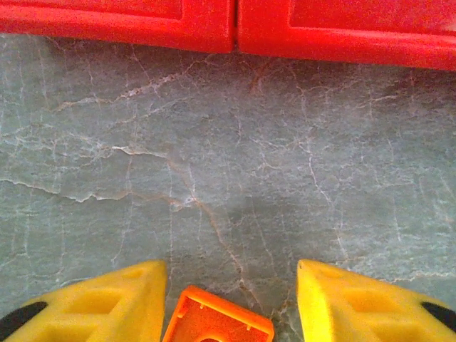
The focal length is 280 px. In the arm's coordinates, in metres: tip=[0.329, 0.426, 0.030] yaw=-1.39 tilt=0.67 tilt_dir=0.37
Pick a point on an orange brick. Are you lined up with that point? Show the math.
Orange brick: at (217, 321)
Going straight down, the gripper lands at: (235, 269)
Offset right in the image ≈ -0.004 m
Offset up in the image ≈ -0.015 m
Image right, in the arm's axes = (cos(yaw), sin(yaw)) = (cos(-1.39), sin(-1.39)) = (0.180, -0.984)
Image up, in the arm's axes = (-sin(yaw), cos(yaw)) = (0.984, 0.180)
Move = offset right × image right + offset up × image up = -0.004 × (0.180, -0.984) + (-0.015) × (0.984, 0.180) = (-0.015, 0.001) m
New position = tip + move = (0.329, 0.426) + (-0.015, 0.001) = (0.314, 0.427) m
Distance to move = √((-0.015)² + 0.001²) = 0.015 m
Lined up (within 0.02 m)? 0.015 < 0.02, so yes
